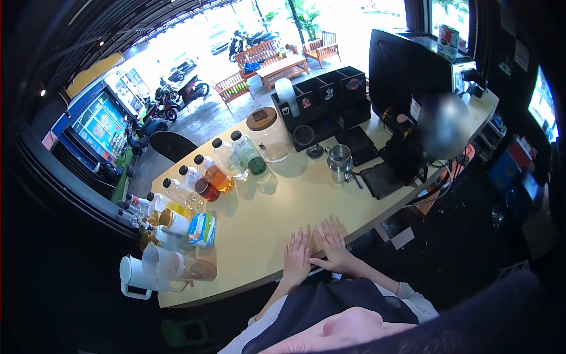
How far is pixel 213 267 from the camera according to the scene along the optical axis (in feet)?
2.025

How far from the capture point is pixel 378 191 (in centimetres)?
60.9

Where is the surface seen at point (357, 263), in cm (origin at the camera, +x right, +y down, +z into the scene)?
(18.7, 21.2, 41.9)

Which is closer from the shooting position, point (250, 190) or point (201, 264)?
point (201, 264)

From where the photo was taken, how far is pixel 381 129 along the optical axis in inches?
30.23

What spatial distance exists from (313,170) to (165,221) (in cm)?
64.9

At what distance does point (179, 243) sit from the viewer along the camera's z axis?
0.660 m

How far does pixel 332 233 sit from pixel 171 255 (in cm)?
51.7

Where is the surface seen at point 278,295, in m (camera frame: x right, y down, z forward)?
(-0.022, 0.307, 0.428)

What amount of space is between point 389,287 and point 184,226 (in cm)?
76.8

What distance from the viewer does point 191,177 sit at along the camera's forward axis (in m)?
0.726

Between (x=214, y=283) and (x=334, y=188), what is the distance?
0.609 meters

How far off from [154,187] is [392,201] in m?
1.345

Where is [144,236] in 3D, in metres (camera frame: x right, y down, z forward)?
(-0.622, 0.235, 0.589)

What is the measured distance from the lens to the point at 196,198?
79.4 cm

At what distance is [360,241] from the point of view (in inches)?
47.24

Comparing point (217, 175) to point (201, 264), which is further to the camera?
point (217, 175)

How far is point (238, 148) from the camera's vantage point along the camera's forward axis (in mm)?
722

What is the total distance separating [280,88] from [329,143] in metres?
0.318

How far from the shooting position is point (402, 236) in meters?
0.997
